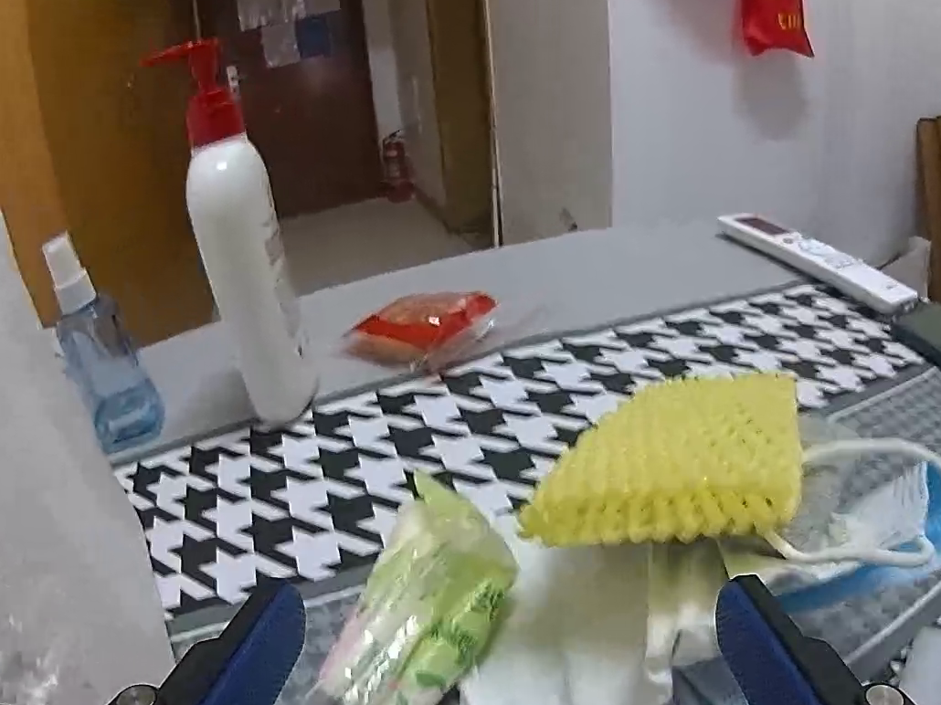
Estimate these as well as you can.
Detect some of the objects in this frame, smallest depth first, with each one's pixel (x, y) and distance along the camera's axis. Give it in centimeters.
1. yellow sponge: [682, 459], 13.9 cm
2. white pump bottle: [235, 223], 21.9 cm
3. blue spray bottle: [125, 407], 27.5 cm
4. red snack packet: [412, 329], 31.0 cm
5. white remote control: [841, 271], 35.9 cm

